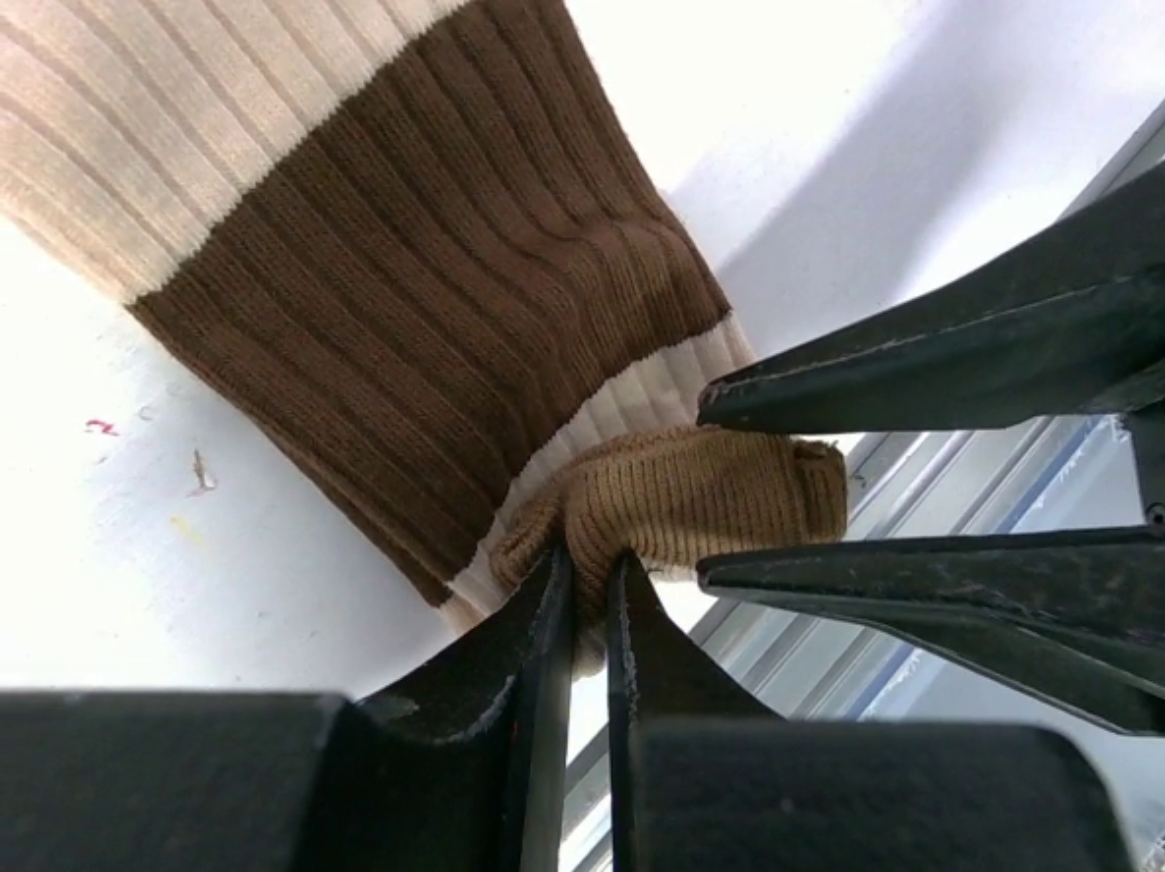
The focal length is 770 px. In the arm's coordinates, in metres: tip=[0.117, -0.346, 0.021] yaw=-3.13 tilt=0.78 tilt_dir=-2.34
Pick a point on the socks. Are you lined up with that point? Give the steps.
Socks: pixel (425, 275)
Going straight down, the gripper lands at: (558, 541)
Error right in the picture ≈ -0.026 m
Error up in the picture ≈ 0.055 m
Picture right, in the arm's axes = (cos(yaw), sin(yaw)) = (cos(-3.13), sin(-3.13)) = (-1.000, -0.012)
Picture up, in the arm's axes = (-sin(yaw), cos(yaw)) = (0.012, -1.000)
Move = error right · picture right + error up · picture up = -0.026 · (-1.000, -0.012) + 0.055 · (0.012, -1.000) = (0.027, -0.055) m
New position = tip + move = (0.117, -0.346) + (0.027, -0.055) = (0.144, -0.401) m
Distance to move = √(0.027² + (-0.055)²) = 0.061 m
Lined up (within 0.02 m)? 0.061 ≥ 0.02, so no
